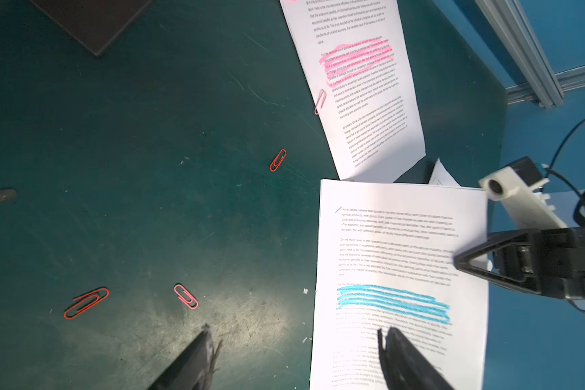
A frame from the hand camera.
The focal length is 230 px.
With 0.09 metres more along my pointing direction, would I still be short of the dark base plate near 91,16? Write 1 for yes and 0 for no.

1

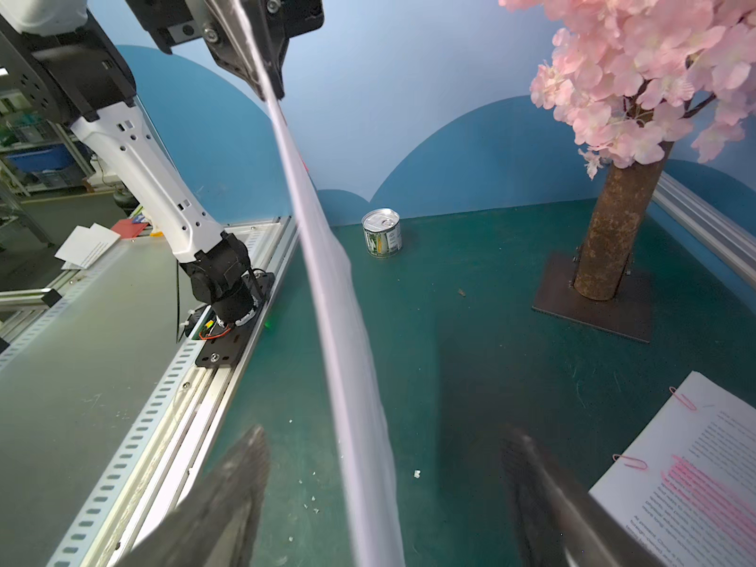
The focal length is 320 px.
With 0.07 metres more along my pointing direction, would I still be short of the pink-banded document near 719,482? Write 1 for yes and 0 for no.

1

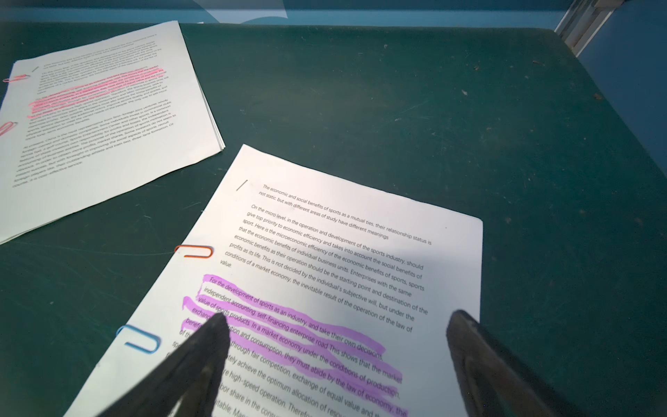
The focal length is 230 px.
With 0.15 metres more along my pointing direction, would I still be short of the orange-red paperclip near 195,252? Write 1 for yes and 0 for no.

0

